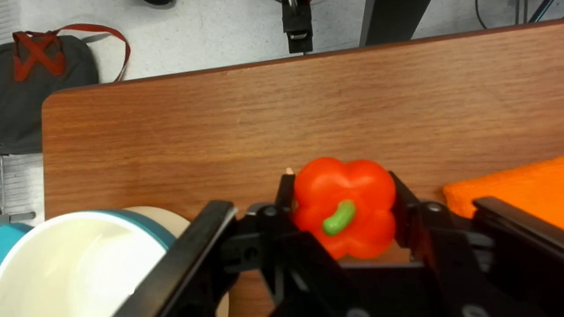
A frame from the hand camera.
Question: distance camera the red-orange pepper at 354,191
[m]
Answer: It's 0.135 m away.

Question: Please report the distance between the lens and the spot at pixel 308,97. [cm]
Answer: Somewhere near 20.4 cm.

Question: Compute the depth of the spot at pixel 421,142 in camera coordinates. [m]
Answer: Estimated at 0.191 m.

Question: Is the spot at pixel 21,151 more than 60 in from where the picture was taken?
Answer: No.

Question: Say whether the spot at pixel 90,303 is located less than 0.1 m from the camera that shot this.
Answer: No.

